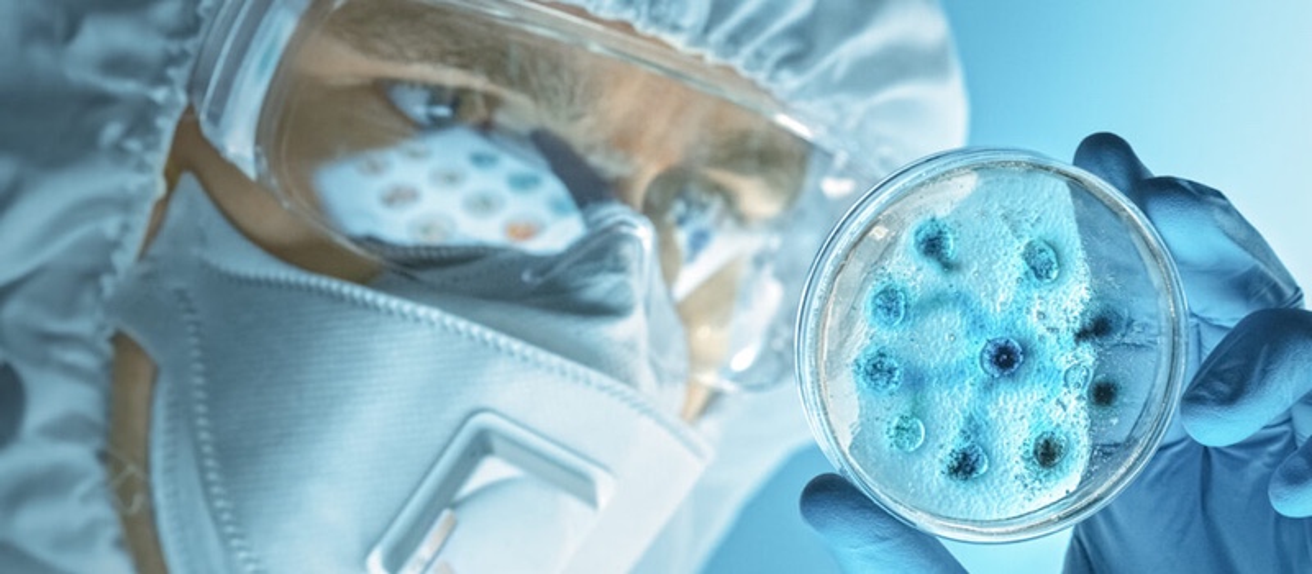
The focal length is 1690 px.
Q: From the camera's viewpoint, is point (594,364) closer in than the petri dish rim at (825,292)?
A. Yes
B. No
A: B
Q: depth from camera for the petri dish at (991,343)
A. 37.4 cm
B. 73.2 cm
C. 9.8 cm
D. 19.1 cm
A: A
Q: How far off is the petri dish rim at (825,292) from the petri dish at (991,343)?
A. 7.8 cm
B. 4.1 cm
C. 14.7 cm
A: B
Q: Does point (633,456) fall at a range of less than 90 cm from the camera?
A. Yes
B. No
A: A
